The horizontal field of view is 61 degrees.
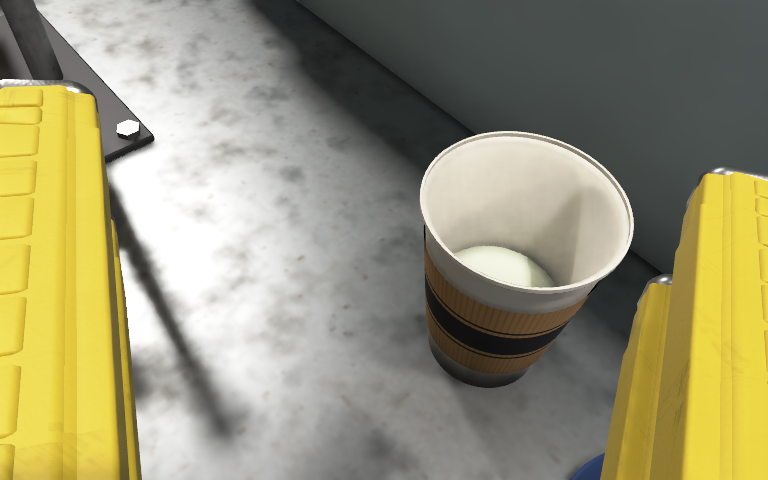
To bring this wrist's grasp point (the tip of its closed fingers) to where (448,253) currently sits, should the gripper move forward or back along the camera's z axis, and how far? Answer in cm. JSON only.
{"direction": "forward", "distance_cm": 11.0}

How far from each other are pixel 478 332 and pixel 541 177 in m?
0.08

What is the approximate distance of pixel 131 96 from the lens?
0.48 meters

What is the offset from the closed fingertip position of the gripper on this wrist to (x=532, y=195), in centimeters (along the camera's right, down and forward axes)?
(7.1, -1.5, 17.7)

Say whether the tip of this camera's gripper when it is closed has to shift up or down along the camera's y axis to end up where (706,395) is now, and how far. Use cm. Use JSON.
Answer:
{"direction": "down", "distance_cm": 2.7}

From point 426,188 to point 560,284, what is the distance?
98 millimetres

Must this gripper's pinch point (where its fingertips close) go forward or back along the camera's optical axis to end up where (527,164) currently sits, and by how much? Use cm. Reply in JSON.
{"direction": "forward", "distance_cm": 16.6}

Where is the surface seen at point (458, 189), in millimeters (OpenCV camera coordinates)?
(36, -24, 315)

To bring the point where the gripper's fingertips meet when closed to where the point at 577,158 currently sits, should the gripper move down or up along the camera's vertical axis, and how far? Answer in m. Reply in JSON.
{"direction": "up", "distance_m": 0.030}

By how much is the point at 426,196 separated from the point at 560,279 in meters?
0.10

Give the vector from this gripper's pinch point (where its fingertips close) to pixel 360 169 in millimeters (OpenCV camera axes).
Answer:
(-18, -41, 295)

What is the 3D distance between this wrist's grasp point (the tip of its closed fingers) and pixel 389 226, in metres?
0.27

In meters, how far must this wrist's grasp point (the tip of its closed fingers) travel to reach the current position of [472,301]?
0.13

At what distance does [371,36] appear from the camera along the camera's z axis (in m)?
0.51

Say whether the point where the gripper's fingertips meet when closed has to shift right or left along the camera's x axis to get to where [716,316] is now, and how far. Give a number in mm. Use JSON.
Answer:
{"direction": "right", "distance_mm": 47}

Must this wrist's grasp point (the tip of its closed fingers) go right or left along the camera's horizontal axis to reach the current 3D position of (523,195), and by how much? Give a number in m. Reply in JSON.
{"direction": "right", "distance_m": 0.067}

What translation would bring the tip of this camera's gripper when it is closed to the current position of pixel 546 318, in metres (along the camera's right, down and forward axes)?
(0.066, 0.040, 0.127)

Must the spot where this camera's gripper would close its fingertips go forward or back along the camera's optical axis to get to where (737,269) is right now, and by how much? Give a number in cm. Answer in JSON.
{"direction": "back", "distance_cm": 4.1}

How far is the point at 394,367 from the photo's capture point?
0.35m

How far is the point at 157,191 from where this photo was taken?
1.378 feet
